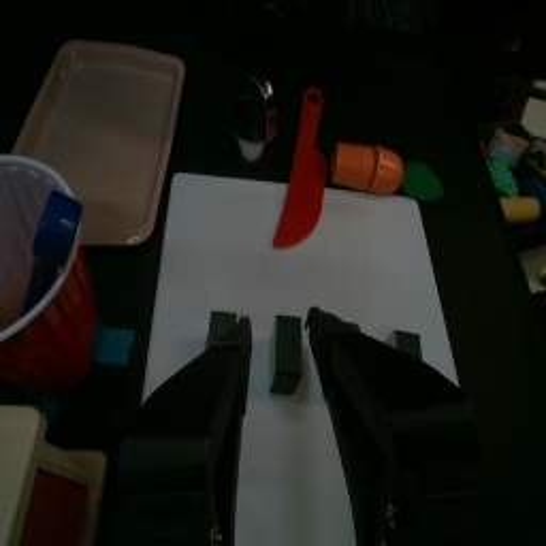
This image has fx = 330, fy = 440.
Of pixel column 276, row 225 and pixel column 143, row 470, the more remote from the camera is pixel column 276, row 225.
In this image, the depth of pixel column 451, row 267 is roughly 32.5 centimeters.
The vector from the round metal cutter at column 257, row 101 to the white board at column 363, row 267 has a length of 15.5 centimeters.
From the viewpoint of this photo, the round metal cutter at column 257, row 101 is 31.0 centimeters away.
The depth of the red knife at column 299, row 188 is 33.7 centimeters.
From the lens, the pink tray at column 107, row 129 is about 34.2 centimeters away.
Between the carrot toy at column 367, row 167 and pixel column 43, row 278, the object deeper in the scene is the carrot toy at column 367, row 167.
